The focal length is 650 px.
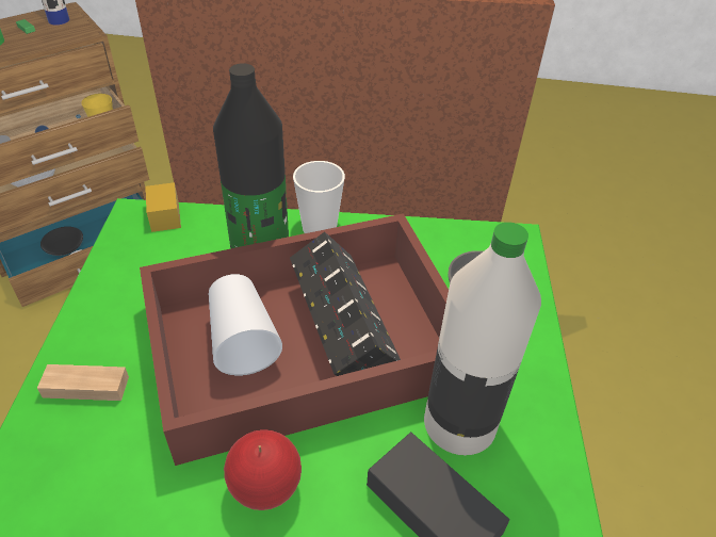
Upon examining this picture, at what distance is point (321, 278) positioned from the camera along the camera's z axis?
850 millimetres

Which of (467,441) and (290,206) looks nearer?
(467,441)

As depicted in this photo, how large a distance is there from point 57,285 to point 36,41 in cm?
72.0

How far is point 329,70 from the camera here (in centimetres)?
119.8

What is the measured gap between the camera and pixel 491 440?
76.8 cm

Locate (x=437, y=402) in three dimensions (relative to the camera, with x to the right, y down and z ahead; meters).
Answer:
(0.089, 0.149, 0.726)

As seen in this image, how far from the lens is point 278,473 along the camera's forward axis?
666 mm

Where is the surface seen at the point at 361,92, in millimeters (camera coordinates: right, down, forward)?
(7, -334, 1226)

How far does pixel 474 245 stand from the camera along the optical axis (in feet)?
3.347

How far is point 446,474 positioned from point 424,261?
0.964 feet

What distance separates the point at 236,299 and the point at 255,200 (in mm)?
137

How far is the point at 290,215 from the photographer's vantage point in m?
1.057

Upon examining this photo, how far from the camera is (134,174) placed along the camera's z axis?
6.412ft

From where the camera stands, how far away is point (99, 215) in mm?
2255

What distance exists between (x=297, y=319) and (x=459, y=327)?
329 millimetres

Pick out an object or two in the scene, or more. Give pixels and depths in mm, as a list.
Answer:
- cup (319, 202): 954 mm
- bottle (250, 162): 809 mm
- block (162, 207): 999 mm

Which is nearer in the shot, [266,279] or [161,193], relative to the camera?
[266,279]
